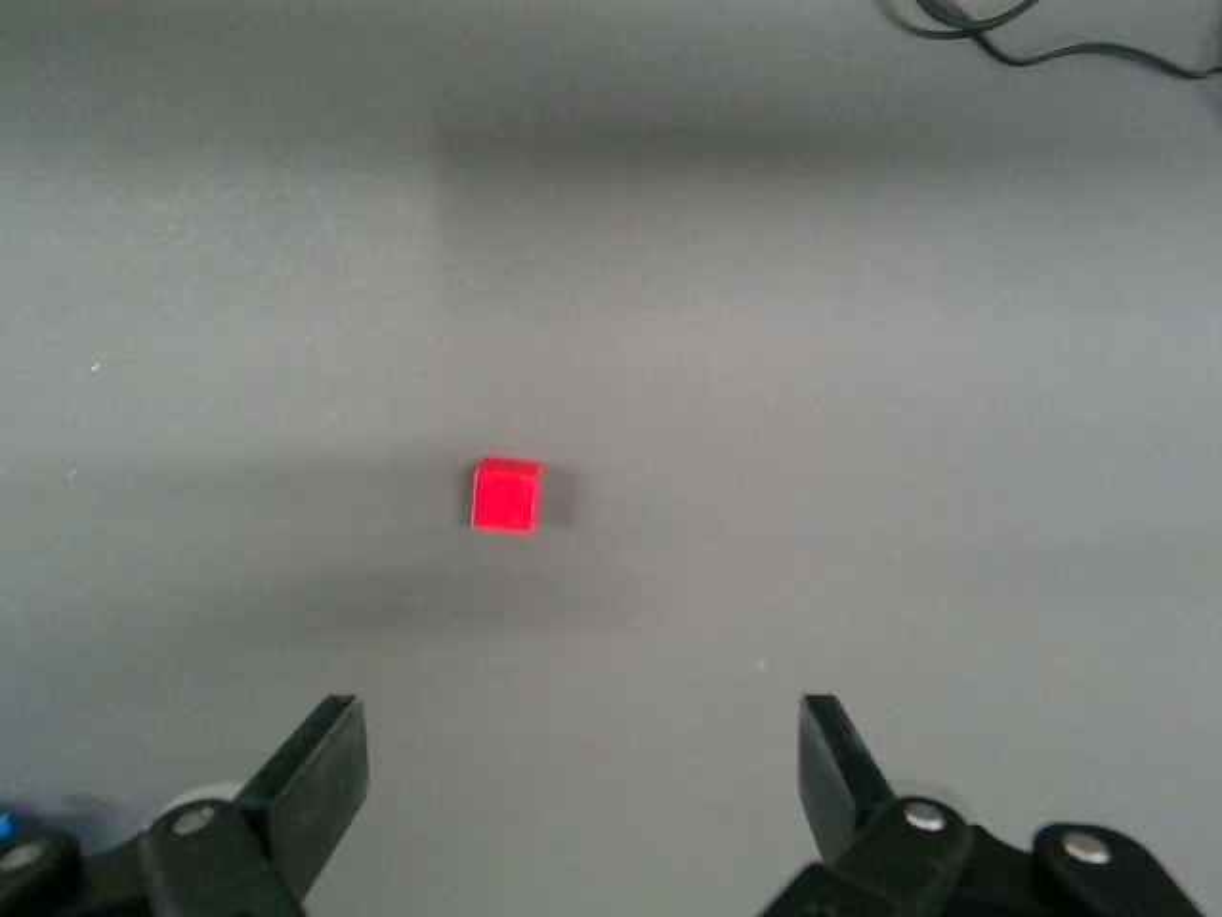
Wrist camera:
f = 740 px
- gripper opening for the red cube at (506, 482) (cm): 3.7
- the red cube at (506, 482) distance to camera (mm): 434
